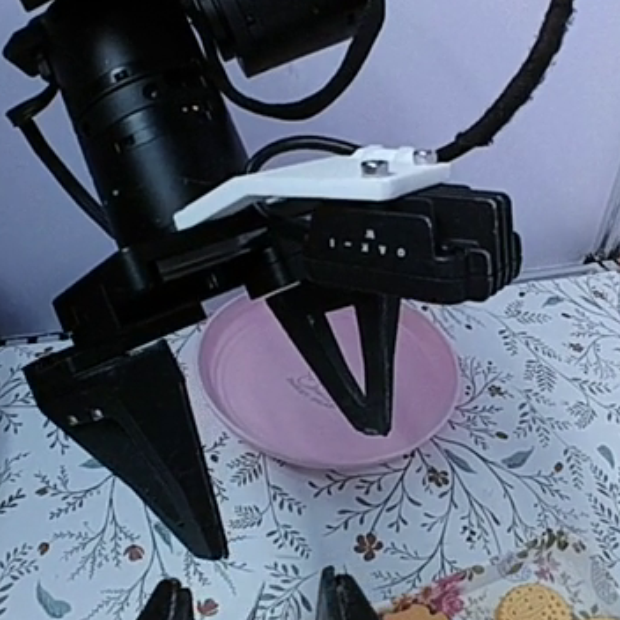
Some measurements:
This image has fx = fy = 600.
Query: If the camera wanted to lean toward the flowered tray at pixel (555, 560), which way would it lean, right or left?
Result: right
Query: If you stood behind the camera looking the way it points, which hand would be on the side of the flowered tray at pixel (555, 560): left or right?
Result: right
